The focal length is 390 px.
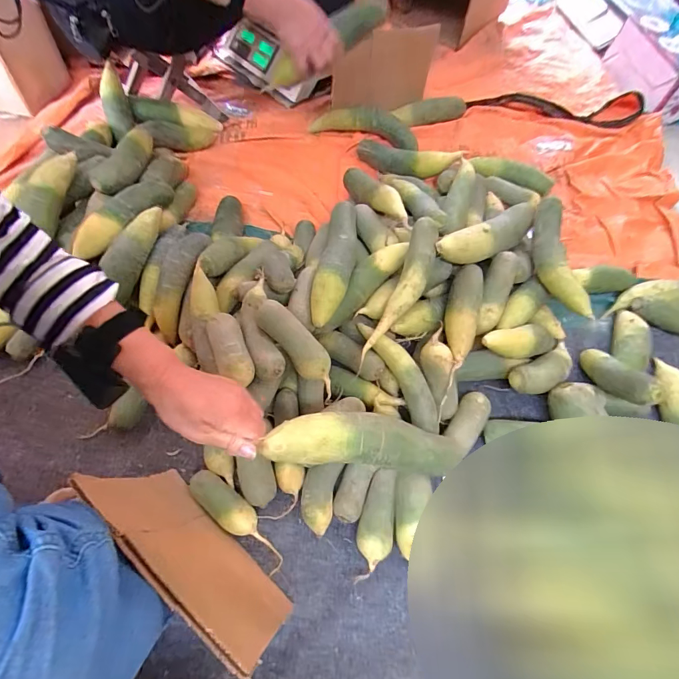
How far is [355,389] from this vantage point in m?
0.645

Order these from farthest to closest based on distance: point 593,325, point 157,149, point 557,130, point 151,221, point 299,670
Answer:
point 557,130, point 157,149, point 593,325, point 151,221, point 299,670

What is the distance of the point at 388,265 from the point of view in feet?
2.313

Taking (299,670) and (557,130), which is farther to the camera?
(557,130)

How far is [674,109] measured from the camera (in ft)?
3.934

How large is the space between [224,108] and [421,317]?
83.5 centimetres

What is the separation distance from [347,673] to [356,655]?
0.022m

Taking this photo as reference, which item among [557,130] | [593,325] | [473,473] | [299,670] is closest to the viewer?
[299,670]

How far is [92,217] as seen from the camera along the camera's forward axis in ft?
2.218

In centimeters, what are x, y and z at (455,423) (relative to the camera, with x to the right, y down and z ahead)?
(18.9, 13.8, 63.6)

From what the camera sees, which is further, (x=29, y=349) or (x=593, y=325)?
(x=593, y=325)

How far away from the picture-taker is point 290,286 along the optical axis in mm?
630

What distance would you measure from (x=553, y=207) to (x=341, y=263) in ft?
1.358

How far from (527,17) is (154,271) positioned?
5.788 ft

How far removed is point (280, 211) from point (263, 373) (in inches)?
18.98

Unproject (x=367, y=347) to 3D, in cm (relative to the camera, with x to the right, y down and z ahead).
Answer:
(4.5, 1.4, 63.0)

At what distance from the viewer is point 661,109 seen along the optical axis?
1190 mm

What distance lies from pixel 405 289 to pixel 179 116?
0.750 metres

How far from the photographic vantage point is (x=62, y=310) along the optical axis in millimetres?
342

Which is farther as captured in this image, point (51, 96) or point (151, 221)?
point (51, 96)

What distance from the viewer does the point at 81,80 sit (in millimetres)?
1028

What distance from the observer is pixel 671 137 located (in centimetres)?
115.3

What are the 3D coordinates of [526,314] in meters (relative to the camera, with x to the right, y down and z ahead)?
(0.337, -0.044, 0.714)
